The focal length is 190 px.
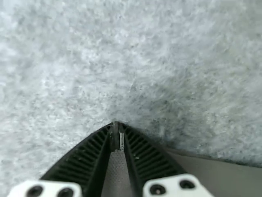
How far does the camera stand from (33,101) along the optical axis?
110 mm

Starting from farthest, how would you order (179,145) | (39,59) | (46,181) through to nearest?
1. (179,145)
2. (39,59)
3. (46,181)

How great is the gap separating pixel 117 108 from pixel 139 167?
0.124ft

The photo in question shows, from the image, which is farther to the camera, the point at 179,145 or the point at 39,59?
the point at 179,145

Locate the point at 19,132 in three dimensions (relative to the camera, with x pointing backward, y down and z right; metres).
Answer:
(-0.119, 0.023, -0.068)

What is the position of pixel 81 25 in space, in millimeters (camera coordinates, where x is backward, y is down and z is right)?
(-94, -36, -23)

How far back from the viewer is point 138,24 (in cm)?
9.4

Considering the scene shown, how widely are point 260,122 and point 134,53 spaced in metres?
0.092

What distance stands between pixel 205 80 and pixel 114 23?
5.9 cm

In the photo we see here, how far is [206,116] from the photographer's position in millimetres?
115

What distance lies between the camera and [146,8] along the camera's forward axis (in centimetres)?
9.1

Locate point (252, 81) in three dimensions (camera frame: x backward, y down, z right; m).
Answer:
(-0.107, -0.009, 0.072)

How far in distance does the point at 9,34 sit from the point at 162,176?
0.101 meters

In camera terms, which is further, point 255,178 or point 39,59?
point 255,178

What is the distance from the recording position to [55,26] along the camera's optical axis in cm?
9.4

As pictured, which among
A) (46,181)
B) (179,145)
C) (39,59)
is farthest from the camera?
(179,145)

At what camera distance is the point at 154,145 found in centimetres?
10.2

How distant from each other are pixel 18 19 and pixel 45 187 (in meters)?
0.079

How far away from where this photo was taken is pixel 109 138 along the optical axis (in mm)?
114

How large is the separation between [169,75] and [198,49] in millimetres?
20

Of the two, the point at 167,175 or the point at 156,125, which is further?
the point at 156,125

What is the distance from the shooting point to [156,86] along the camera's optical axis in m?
0.107

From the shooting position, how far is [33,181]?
75 mm
